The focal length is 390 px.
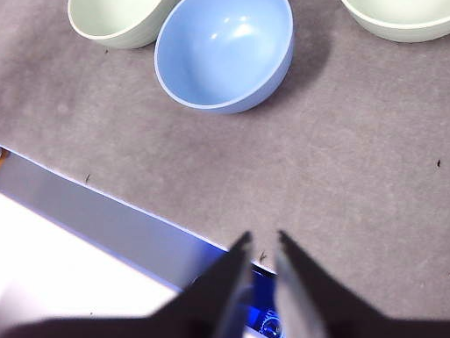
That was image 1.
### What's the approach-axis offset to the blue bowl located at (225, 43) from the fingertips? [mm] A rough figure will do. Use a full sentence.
The along-axis distance from the fingertips to the blue bowl located at (225, 43) works out to 315 millimeters.

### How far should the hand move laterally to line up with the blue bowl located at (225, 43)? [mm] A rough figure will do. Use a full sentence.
Seen from the wrist camera, the blue bowl located at (225, 43) is offset from the fingertips by 41 millimeters left.

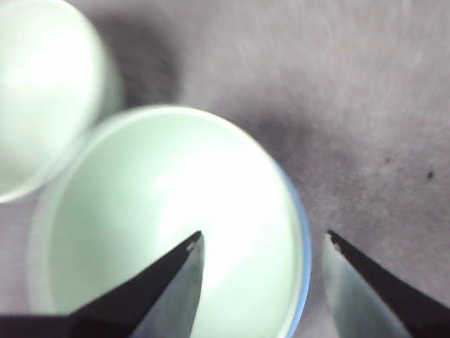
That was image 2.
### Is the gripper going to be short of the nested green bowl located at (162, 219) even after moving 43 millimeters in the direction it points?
Yes.

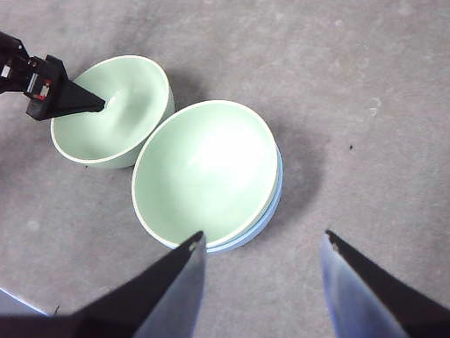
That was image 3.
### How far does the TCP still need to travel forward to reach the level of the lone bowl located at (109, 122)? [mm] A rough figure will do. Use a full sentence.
The lone bowl located at (109, 122) lies ahead of the gripper tips, along the gripper axis, by 332 millimeters.

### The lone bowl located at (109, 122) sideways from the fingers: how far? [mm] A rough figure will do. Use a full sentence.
With respect to the gripper tips, the lateral displacement of the lone bowl located at (109, 122) is 180 millimeters left.

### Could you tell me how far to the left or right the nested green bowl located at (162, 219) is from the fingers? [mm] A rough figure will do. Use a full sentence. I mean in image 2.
The lateral shift required before the jaws line up with the nested green bowl located at (162, 219) is 61 millimeters left.

